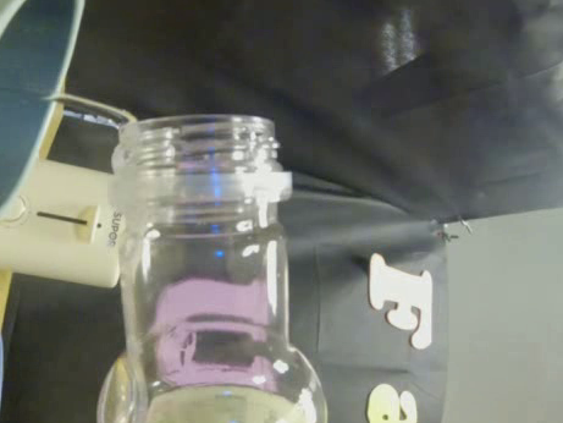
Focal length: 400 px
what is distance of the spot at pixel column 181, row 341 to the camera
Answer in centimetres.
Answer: 8.5 centimetres
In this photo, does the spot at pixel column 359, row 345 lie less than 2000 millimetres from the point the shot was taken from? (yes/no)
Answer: yes
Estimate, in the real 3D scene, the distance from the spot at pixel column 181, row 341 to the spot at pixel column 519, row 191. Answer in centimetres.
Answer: 159.2 centimetres
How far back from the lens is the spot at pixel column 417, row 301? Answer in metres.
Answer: 1.497 metres
